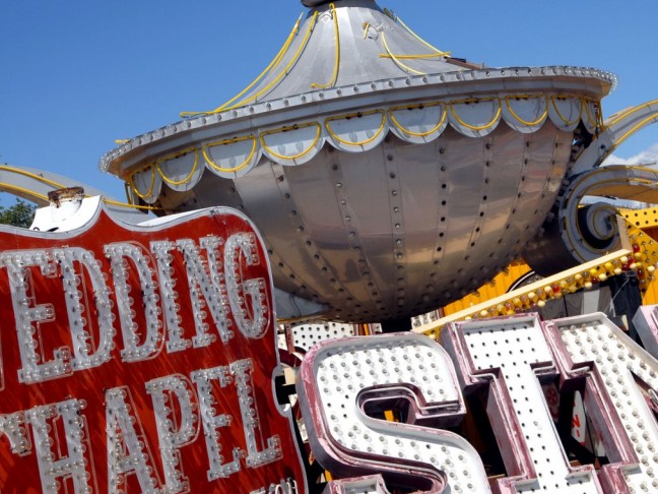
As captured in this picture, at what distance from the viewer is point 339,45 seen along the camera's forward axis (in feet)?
35.1

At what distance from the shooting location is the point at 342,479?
7.91m

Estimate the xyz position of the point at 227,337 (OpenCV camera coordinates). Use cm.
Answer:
(-71, 64, 852)

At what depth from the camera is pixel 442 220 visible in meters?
10.0

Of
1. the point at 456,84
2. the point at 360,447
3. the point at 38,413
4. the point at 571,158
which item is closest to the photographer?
the point at 38,413

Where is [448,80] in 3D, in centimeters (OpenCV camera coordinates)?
(94, -131, 950)

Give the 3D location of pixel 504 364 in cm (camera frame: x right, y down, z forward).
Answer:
(128, 86, 879)

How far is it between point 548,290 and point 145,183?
369cm

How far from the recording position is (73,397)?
6.97 metres

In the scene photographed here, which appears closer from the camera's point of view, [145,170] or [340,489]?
[340,489]

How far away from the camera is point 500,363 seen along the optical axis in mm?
8783

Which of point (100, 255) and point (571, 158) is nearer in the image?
point (100, 255)

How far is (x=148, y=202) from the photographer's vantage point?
34.0 ft

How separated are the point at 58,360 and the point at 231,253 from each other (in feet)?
6.88

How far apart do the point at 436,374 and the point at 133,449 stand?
238 cm

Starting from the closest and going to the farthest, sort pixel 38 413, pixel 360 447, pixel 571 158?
pixel 38 413
pixel 360 447
pixel 571 158

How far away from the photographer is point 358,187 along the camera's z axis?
967cm

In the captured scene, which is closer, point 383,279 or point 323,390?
point 323,390

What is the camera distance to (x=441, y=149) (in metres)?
9.71

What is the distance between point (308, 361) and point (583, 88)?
4.09 metres

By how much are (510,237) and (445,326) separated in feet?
7.15

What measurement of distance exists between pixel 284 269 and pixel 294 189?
93 centimetres

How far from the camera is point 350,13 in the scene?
1101cm
